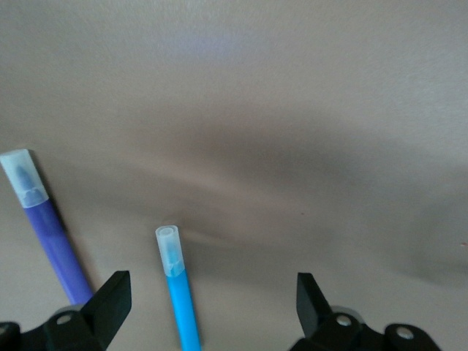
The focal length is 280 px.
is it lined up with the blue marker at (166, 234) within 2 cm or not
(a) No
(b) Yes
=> a
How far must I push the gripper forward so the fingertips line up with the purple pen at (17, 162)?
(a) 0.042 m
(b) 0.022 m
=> b
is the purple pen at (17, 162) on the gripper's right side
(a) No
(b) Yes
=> a
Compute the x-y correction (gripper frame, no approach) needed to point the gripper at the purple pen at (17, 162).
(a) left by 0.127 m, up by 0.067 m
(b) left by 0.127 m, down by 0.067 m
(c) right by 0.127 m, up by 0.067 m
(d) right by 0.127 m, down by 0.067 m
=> a
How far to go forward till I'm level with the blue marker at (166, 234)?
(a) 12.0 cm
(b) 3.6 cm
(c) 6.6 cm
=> b
